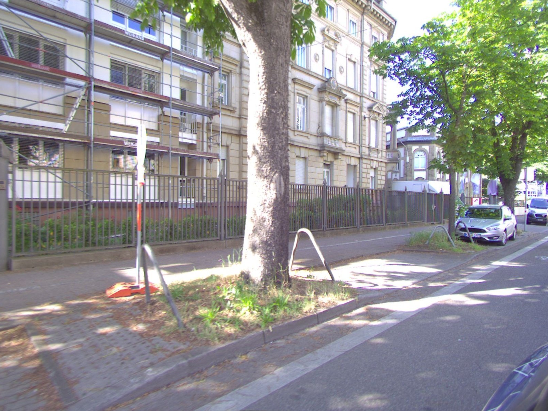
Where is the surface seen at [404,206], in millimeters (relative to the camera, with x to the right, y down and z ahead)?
(7000, 63, 18890)

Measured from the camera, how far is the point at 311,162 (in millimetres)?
22427

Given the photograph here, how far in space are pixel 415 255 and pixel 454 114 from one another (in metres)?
6.31

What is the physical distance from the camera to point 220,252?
8732 mm

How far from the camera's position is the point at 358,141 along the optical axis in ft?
86.5

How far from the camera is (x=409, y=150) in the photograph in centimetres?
3881

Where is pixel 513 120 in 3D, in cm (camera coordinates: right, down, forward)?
(1376, -475, 2051)

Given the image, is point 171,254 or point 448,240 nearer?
point 171,254

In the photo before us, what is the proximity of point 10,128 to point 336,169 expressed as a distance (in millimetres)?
19249

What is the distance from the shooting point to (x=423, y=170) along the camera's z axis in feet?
127

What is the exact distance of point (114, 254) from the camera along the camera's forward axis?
24.4 feet

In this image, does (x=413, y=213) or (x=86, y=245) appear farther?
(x=413, y=213)

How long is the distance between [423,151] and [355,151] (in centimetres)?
1658

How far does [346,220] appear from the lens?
16.9 m

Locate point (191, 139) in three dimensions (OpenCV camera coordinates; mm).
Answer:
(-3896, -2973, 15761)

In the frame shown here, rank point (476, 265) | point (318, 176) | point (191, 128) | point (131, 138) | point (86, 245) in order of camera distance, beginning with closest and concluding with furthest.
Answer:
point (86, 245) → point (476, 265) → point (131, 138) → point (191, 128) → point (318, 176)

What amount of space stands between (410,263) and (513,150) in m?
13.2

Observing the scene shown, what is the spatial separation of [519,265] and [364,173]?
1854 cm

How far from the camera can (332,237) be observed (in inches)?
509

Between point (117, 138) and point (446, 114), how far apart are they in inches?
506

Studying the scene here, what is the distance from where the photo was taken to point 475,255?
33.1ft

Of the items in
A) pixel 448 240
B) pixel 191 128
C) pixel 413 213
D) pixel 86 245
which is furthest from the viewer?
pixel 413 213
